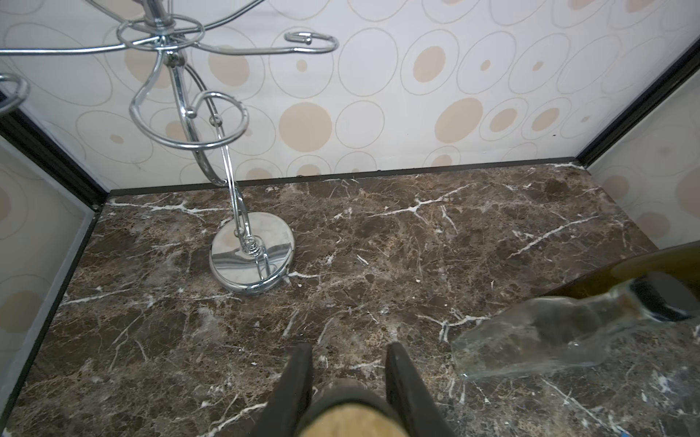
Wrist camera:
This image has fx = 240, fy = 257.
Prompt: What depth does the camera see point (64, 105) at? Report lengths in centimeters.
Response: Around 38 centimeters.

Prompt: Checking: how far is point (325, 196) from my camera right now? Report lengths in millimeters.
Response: The camera is 520 millimeters from point (325, 196).

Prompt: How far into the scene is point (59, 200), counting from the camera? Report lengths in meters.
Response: I'd say 0.45 meters.

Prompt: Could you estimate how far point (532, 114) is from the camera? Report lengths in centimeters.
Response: Around 56 centimeters.

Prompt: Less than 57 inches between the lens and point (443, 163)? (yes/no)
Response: yes

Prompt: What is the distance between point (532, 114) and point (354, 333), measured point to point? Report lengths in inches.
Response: Roughly 23 inches.

